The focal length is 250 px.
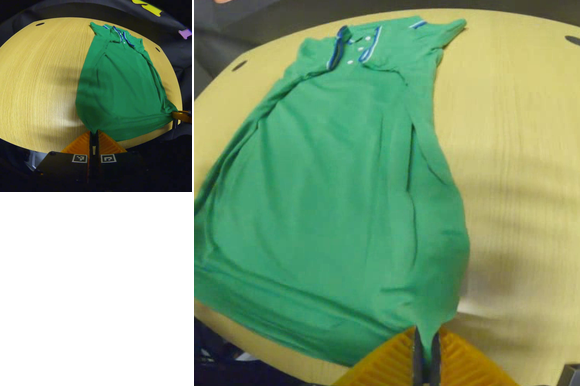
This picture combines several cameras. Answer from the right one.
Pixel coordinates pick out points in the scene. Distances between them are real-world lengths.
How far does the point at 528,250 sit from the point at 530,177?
7.3 cm

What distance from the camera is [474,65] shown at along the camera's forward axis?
275 mm

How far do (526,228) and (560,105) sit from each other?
17.8 centimetres

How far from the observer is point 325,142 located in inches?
9.97

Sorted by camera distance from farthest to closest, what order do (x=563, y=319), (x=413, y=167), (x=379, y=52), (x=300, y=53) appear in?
(x=300, y=53) > (x=379, y=52) > (x=413, y=167) > (x=563, y=319)

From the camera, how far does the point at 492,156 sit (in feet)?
0.676

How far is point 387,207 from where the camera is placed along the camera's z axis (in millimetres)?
201

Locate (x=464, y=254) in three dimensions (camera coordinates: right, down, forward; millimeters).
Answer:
(56, 51, 170)

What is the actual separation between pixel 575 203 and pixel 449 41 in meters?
0.330

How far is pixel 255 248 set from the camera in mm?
216

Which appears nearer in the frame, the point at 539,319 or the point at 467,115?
the point at 539,319

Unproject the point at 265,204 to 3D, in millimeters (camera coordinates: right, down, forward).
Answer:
(-127, 9, 236)

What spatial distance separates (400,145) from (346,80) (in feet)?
0.542

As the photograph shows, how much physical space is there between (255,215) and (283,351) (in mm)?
156

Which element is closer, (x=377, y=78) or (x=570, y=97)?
(x=570, y=97)

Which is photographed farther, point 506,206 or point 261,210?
point 261,210

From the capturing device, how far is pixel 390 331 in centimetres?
15.2

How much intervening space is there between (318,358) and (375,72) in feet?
1.210

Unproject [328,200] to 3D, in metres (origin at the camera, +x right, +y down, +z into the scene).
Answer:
(-0.053, 0.007, 0.220)

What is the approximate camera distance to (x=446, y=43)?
1.017 ft

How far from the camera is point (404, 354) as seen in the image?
98mm

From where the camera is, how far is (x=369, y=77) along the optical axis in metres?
0.298

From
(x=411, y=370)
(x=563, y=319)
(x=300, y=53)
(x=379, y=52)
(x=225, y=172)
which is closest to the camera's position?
(x=411, y=370)
